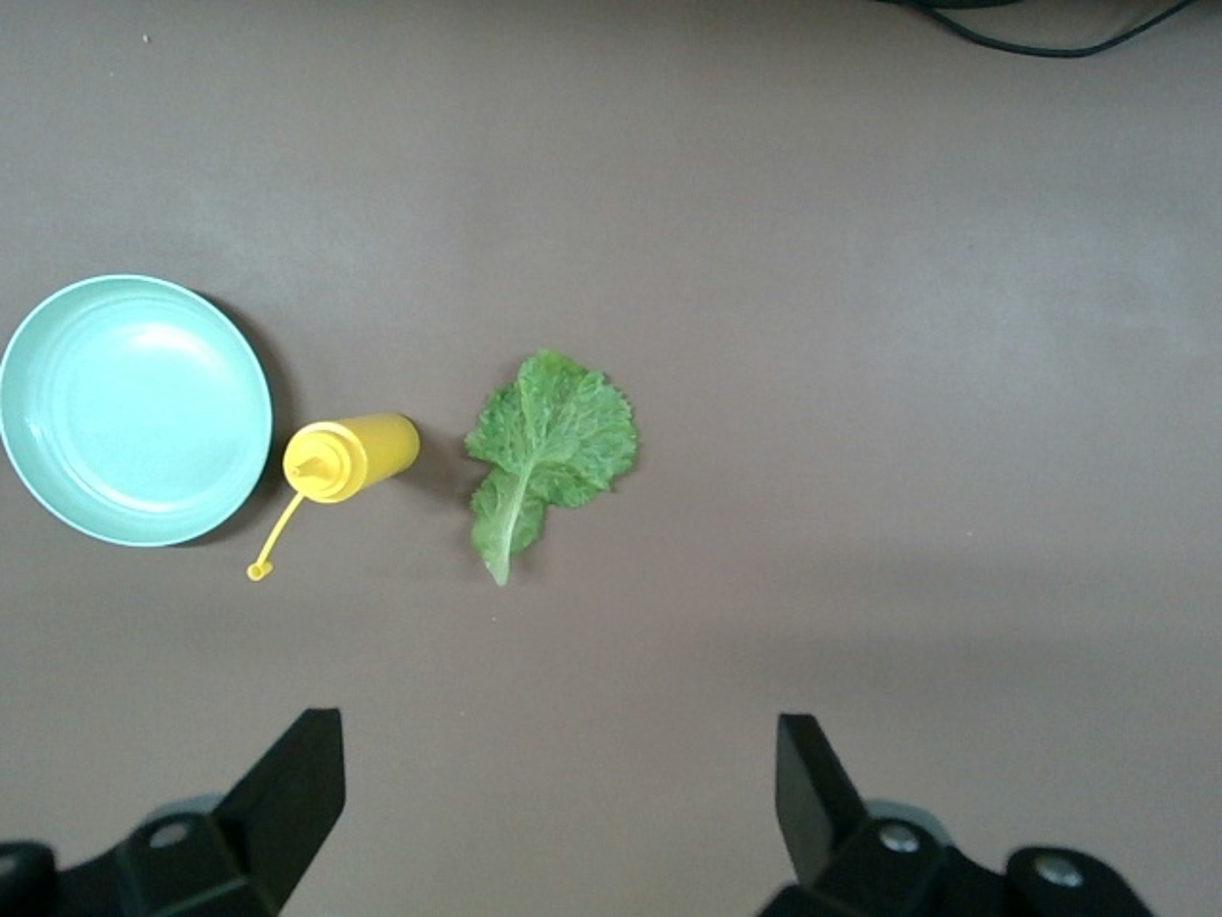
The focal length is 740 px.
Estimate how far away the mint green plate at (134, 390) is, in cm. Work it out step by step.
Physical size: about 19.8 cm
Opposite edges: (135, 276), (135, 545)
Size in pixels = 545 - 276 = 269 px
Depth = focal length * physical size / size in pixels = 740 * 19.8 / 269 = 54.5 cm
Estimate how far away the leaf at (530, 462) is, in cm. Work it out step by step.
Physical size: about 14.0 cm
Opposite edges: (476, 517), (608, 384)
Size in pixels = sqrt((608 - 476)^2 + (517 - 384)^2) = 187 px
Depth = focal length * physical size / size in pixels = 740 * 14.0 / 187 = 55.4 cm
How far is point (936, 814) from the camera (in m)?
0.608
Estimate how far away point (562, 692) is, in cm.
59.2
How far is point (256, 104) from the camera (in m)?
0.534
